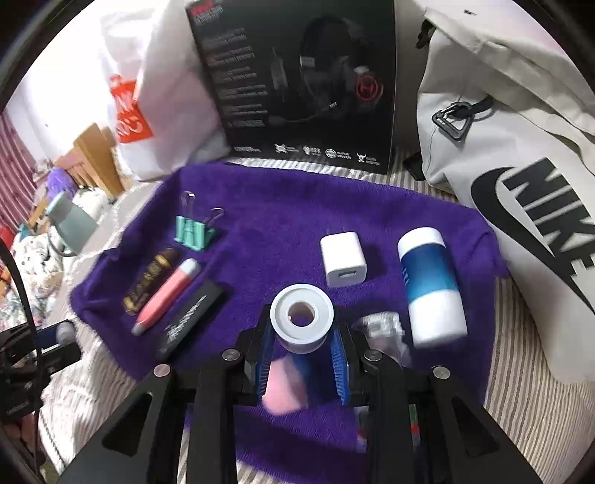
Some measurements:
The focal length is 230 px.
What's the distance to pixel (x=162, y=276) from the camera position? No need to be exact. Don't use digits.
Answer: nineteen centimetres
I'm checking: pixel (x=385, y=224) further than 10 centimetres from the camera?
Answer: yep
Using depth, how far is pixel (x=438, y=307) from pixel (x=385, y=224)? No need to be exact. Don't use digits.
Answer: nine centimetres
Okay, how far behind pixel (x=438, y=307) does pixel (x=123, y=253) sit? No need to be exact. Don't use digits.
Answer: seven centimetres
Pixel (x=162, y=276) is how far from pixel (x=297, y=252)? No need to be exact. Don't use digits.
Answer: thirteen centimetres
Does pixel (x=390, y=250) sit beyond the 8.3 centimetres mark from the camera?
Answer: yep
